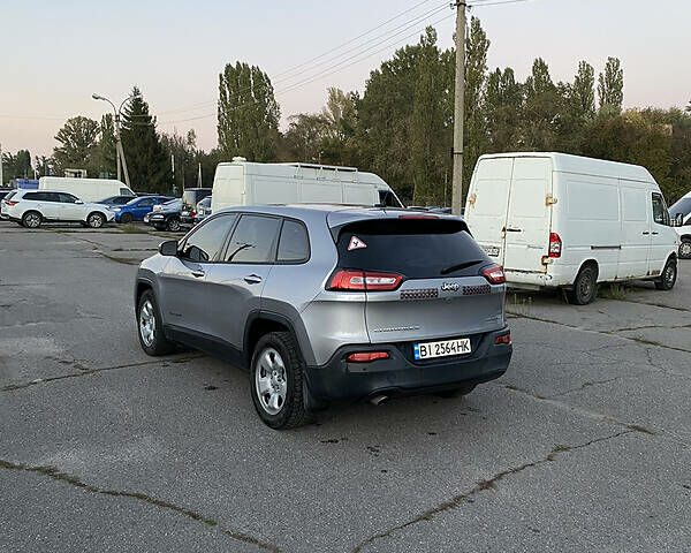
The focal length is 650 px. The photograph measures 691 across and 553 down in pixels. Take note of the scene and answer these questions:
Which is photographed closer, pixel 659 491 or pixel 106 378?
pixel 659 491

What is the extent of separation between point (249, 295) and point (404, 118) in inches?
2299

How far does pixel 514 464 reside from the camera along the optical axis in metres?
4.25

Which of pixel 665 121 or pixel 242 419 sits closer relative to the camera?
pixel 242 419

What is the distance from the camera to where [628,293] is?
1334 centimetres

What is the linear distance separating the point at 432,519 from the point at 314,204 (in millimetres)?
2807

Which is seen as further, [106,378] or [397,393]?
[106,378]

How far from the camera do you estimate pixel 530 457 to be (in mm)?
4371

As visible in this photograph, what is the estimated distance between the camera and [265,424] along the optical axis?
15.9ft

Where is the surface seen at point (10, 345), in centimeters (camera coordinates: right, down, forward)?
(-374, 77, 733)

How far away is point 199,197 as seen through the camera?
102ft

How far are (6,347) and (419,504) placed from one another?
18.0ft

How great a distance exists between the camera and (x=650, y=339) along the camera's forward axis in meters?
8.65

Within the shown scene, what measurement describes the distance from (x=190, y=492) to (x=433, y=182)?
44.5 metres

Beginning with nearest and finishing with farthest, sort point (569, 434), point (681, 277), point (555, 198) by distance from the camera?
point (569, 434)
point (555, 198)
point (681, 277)

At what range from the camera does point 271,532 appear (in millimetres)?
3297

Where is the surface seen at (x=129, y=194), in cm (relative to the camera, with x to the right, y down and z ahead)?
(-1327, -506, 4025)

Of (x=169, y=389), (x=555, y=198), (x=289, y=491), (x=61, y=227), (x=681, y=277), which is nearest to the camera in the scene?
(x=289, y=491)

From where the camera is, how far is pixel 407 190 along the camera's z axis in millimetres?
58219

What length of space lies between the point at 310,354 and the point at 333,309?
0.36 metres

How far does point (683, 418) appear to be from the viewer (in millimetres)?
5309

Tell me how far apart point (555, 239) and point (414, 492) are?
7640 millimetres

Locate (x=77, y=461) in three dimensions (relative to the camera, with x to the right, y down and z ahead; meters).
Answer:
(-1.69, 1.17, 4.13)
